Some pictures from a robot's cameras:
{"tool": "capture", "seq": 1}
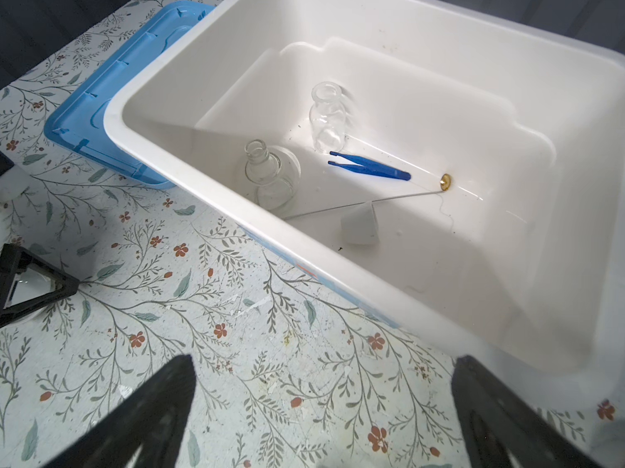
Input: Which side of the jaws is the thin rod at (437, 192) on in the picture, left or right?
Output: Right.
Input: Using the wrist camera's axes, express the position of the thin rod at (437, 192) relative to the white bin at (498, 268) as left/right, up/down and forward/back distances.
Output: 1.1 cm to the left / 6.9 cm up / 10.5 cm forward.
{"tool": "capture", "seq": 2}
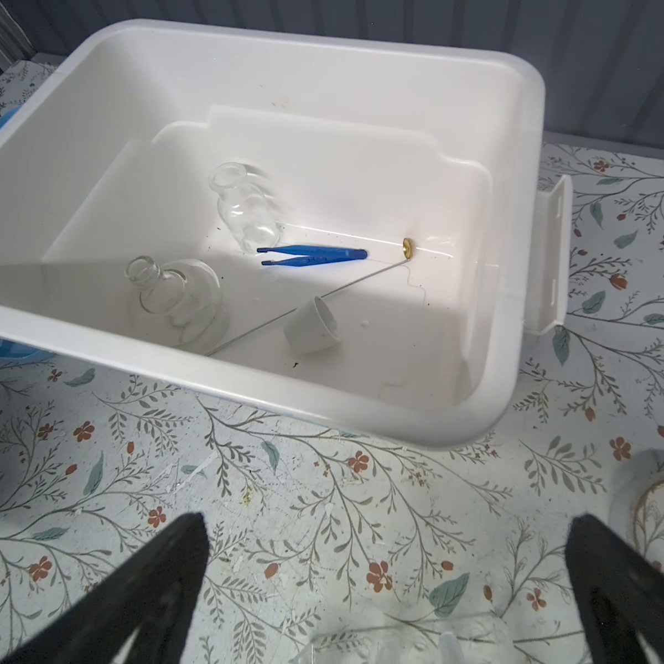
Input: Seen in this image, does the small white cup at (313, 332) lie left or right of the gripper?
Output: Left.
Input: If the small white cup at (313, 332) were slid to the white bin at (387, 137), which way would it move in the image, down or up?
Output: Up.
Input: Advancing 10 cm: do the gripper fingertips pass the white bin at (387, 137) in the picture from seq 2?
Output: No.
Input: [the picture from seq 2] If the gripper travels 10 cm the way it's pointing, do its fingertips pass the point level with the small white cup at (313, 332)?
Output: No.
